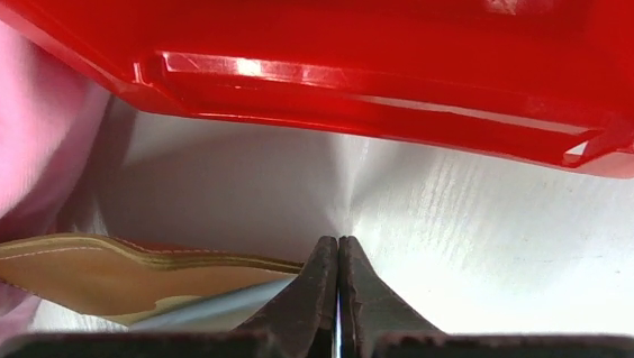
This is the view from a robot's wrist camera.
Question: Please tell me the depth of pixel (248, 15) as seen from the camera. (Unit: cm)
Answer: roughly 11.8 cm

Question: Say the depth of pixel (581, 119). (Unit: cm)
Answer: roughly 9.2 cm

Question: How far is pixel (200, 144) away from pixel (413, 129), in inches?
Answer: roughly 3.1 in

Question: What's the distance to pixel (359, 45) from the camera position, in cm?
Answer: roughly 10.5 cm

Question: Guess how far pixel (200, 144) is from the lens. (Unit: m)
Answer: roughly 0.161 m

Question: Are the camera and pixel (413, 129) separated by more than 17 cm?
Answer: no

